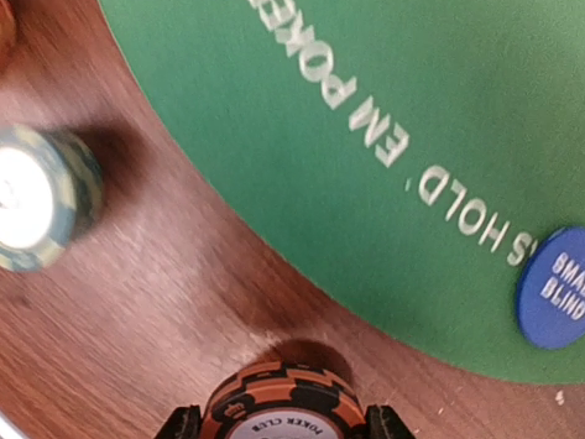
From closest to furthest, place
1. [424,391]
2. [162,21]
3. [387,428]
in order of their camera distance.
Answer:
[387,428]
[162,21]
[424,391]

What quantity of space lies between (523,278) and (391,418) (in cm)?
8.0

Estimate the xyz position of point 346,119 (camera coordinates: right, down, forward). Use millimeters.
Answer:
(16, -30, 123)

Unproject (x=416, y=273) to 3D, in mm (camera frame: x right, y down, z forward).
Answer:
(41, 18, 134)

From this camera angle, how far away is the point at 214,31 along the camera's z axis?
11.6cm

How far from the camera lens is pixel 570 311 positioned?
13.7 centimetres

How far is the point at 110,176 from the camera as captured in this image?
125 mm

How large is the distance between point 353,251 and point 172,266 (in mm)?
58

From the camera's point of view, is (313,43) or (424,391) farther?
(424,391)

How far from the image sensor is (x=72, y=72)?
0.117 m

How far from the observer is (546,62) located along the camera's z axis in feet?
0.403

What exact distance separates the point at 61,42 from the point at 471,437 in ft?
0.716

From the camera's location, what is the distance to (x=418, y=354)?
5.59 inches

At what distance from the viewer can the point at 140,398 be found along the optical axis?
0.140m

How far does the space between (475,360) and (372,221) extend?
6.9cm

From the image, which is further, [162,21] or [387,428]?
[162,21]

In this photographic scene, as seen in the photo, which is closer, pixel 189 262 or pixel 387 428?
pixel 387 428

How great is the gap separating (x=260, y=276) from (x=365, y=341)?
1.71 inches

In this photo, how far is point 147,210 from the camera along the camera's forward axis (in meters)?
0.127

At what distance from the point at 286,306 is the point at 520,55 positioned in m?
0.117

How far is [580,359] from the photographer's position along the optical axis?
0.147 meters

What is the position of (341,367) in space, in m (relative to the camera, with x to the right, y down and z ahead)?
(0.018, 0.052, 0.141)

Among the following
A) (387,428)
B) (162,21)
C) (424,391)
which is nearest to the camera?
(387,428)
